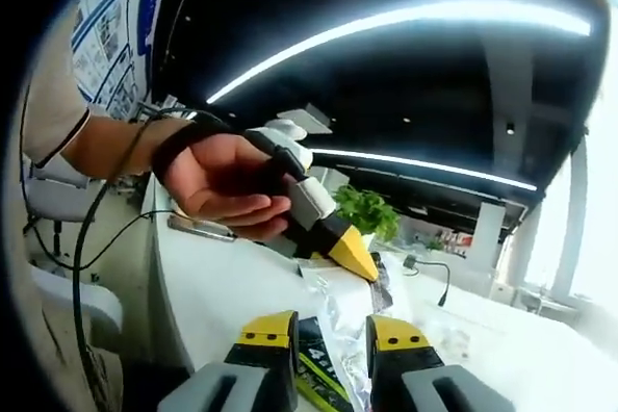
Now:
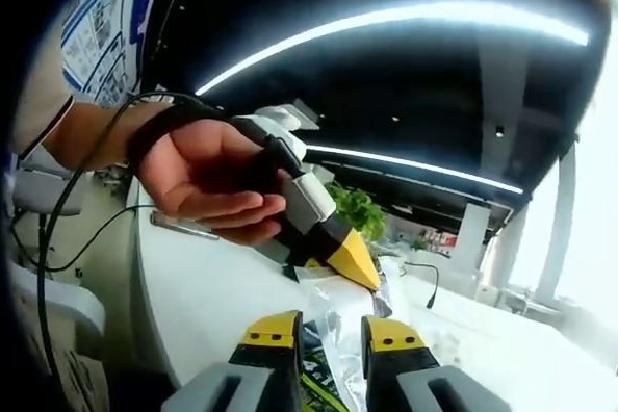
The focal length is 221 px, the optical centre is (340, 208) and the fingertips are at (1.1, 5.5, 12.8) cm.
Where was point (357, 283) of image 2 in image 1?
[357, 274]
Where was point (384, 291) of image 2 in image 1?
[385, 284]
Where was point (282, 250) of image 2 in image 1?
[289, 244]
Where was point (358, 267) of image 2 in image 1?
[355, 259]
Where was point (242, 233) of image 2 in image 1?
[255, 230]
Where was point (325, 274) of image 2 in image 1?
[326, 265]
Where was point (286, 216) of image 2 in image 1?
[292, 215]
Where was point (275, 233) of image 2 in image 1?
[282, 229]
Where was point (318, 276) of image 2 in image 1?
[320, 266]
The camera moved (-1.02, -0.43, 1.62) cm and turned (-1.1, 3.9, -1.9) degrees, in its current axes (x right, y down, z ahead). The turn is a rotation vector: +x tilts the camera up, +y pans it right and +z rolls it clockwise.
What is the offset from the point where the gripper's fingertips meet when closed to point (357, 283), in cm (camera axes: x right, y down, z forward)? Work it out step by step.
In image 1: (357, 274)
Lens distortion: too large to triangulate
Depth by eye ≈ 16.1 cm
Right of the camera ≈ 1.3 cm
Down from the camera ≈ 5.7 cm
From the fingertips = (right, down, depth) - fingertips = (1.3, 5.7, 16.1) - (1.1, 5.5, 12.8) = (0.2, 0.2, 3.3) cm
Would closing now pinch that exact spot? no
